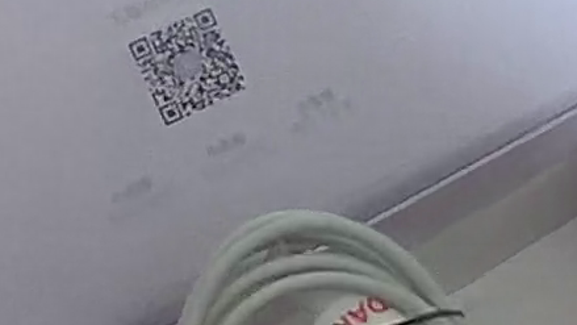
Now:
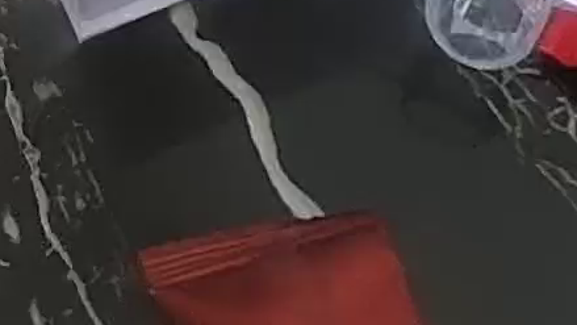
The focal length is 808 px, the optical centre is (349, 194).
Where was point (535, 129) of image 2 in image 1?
out of view
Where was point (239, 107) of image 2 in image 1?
out of view
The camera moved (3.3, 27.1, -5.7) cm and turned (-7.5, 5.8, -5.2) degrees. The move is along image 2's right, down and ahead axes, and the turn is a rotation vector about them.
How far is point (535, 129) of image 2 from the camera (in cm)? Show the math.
Match in image 1: out of view, so can't triangulate
Depth ≈ 16.1 cm
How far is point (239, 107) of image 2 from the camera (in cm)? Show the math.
Match in image 1: out of view, so can't triangulate
Depth ≈ 15.7 cm
